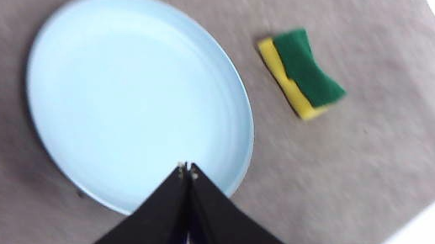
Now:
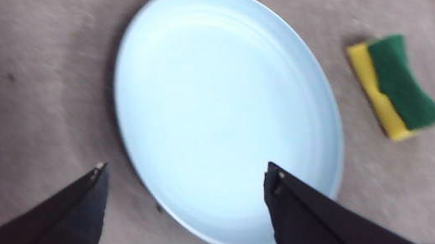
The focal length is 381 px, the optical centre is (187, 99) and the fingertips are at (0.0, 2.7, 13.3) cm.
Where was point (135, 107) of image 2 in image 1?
[50, 106]
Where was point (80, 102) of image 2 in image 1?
out of view
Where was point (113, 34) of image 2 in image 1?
[27, 42]
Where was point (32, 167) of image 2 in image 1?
out of view
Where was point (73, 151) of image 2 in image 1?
out of view
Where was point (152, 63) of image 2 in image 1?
[67, 66]
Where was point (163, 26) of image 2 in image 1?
[77, 32]
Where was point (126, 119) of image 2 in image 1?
[41, 119]
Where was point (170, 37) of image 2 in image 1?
[84, 42]
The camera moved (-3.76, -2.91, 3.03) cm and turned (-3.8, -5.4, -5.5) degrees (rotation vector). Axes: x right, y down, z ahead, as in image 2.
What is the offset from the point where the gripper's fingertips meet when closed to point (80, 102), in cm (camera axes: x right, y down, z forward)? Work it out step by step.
Match in image 1: out of view, so can't triangulate
Estimated depth ≈ 25.7 cm
Right of the camera = (x - centre x) * depth / focal length = (80 - 187) * 25.7 / 381 = -7.2 cm
Down from the camera = (y - centre y) * depth / focal length = (102 - 99) * 25.7 / 381 = 0.2 cm
Offset = (right, down, depth) - fingertips = (-7.2, 0.2, 25.7) - (0.0, 2.7, 13.3) = (-7.2, -2.5, 12.4) cm
If I closed now, would that point be between the fingertips? no
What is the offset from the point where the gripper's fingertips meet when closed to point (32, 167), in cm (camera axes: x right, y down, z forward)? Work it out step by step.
Match in image 1: out of view, so can't triangulate
Estimated depth ≈ 22.9 cm
Right of the camera = (x - centre x) * depth / focal length = (32 - 187) * 22.9 / 381 = -9.3 cm
Down from the camera = (y - centre y) * depth / focal length = (167 - 99) * 22.9 / 381 = 4.1 cm
Offset = (right, down, depth) - fingertips = (-9.3, 4.1, 22.9) - (0.0, 2.7, 13.3) = (-9.3, 1.4, 9.6) cm
If I closed now, would that point be between the fingertips? no
